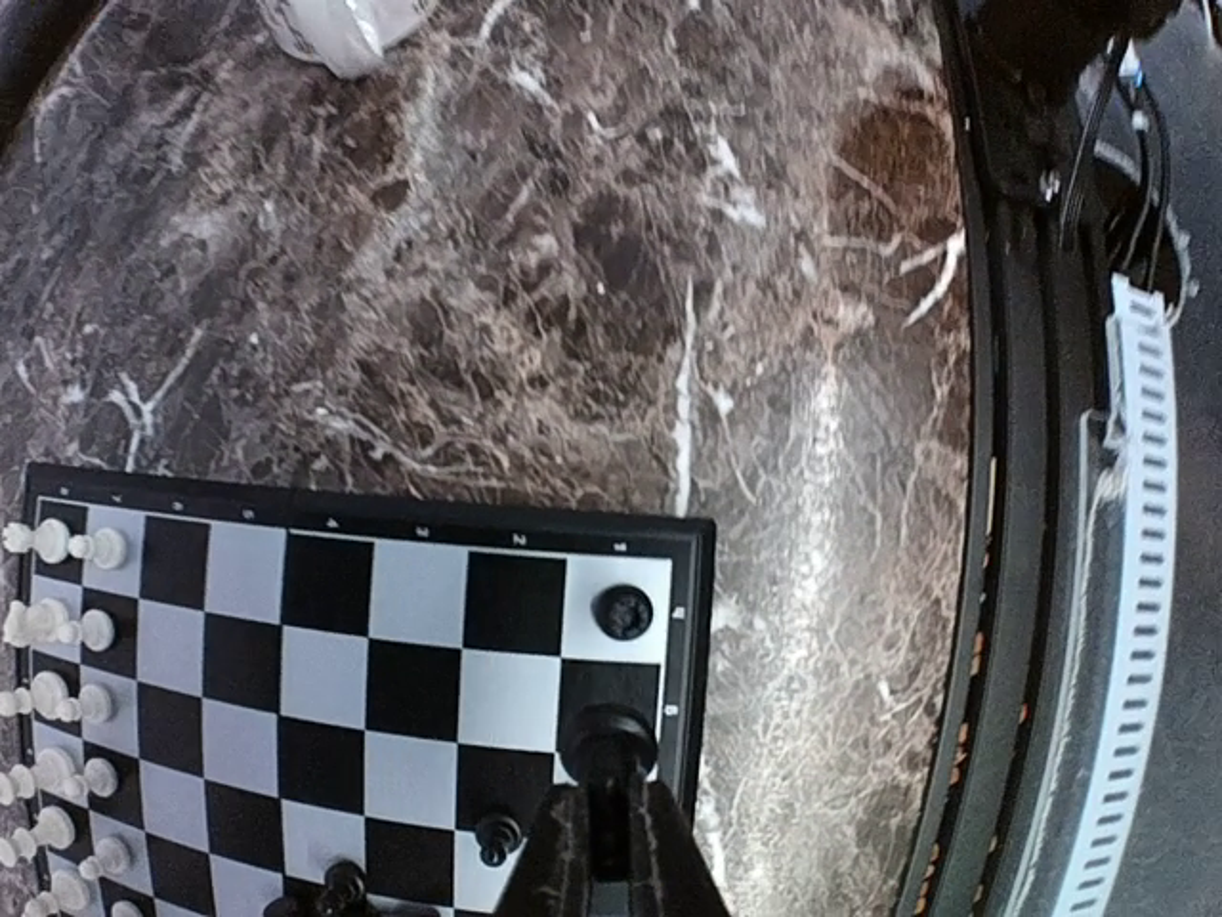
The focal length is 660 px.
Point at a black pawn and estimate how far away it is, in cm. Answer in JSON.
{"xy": [621, 606], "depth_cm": 19.7}
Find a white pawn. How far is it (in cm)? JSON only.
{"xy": [104, 545], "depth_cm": 19.6}
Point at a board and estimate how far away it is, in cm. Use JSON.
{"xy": [346, 677], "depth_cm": 19.7}
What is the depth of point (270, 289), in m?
0.234
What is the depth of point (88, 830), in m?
0.184
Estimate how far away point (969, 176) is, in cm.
24.5
